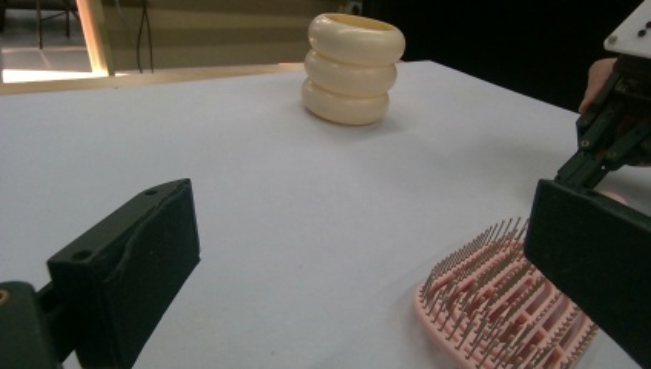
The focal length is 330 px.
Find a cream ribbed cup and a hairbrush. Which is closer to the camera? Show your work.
Cream ribbed cup: at (355, 42), depth ≈ 31.7 cm
Hairbrush: at (498, 317), depth ≈ 17.5 cm
Depths: 17.5 < 31.7
Answer: hairbrush
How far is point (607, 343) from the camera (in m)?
0.182
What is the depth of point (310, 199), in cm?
25.1
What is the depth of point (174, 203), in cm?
7.8
